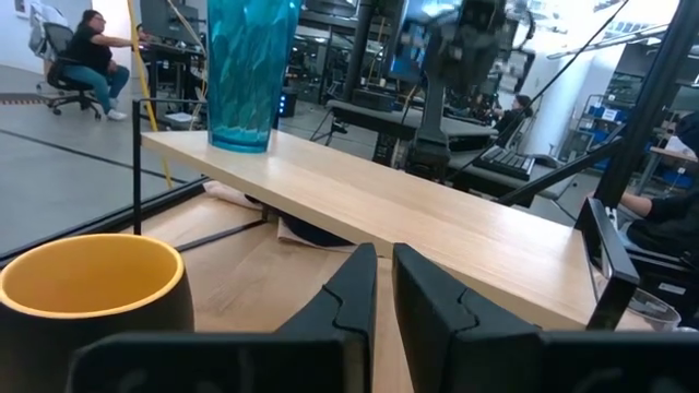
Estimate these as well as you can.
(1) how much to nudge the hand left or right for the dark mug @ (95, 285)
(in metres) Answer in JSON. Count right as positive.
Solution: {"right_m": -0.180}
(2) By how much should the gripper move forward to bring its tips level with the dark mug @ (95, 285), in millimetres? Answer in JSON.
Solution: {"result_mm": 101}
